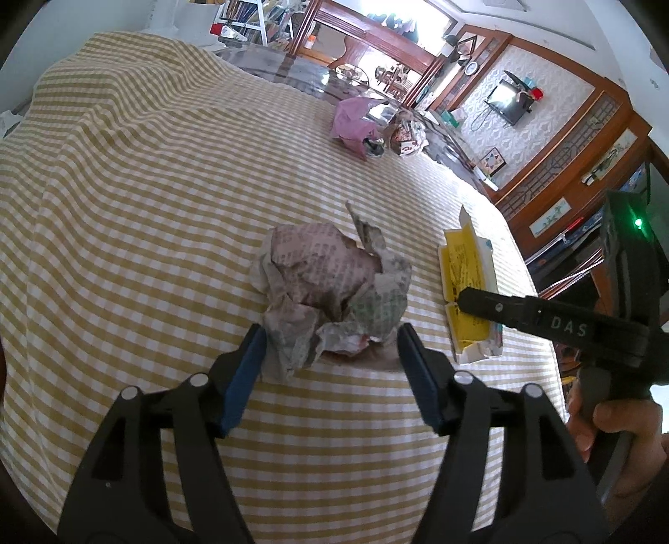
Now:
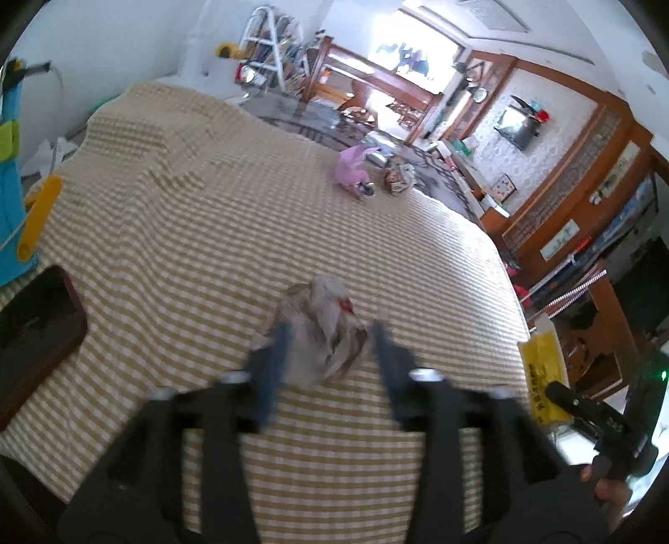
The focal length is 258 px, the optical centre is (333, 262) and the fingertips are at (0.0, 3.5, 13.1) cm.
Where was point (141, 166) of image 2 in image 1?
[77, 123]
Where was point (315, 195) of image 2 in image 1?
[308, 152]
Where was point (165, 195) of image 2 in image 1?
[103, 157]
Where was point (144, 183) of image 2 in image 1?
[75, 144]
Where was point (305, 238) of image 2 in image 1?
[298, 206]
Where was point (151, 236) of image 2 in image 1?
[78, 213]
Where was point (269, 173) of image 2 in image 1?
[248, 125]
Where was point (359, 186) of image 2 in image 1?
[365, 143]
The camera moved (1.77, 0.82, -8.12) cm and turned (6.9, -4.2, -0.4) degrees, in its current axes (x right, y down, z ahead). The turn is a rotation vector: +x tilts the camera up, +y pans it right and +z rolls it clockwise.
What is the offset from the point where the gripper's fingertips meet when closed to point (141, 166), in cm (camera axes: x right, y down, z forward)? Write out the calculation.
In image 1: (77, 123)
Lens distortion: too large to triangulate
Depth ≈ 20.8 cm
Right of the camera ≈ -20.9 cm
Down from the camera ≈ -10.5 cm
From the fingertips = (right, down, depth) - fingertips = (-20.9, -10.5, 20.8) - (0.0, 3.5, 13.1) = (-20.9, -14.0, 7.7) cm
If I closed now, would that point be between the fingertips? no
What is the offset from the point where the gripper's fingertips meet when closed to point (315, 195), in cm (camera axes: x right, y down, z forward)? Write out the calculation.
In image 1: (308, 152)
Lens distortion: small
With the camera's turn undone = (308, 152) rotated by (-6.9, 4.2, 0.4) degrees = (328, 187)
Disparity in x = 328 - 315 = 13 px
Pixels from centre = 328 - 333 = -5 px
Depth = (focal length * move right - pixels from centre * move ahead) / disparity = (258 * 1.77 - (-5) * (-8.12)) / 13 = (456.66 - 40.6) / 13 = 416.06 / 13 = 32.0 cm
Right of the camera ≈ -2.3 cm
Down from the camera ≈ -8.6 cm
From the fingertips = (right, down, depth) - fingertips = (-2.3, -8.6, 32.0) - (0.0, 3.5, 13.1) = (-2.3, -12.1, 18.9) cm
If I closed now, would that point be between the fingertips? no
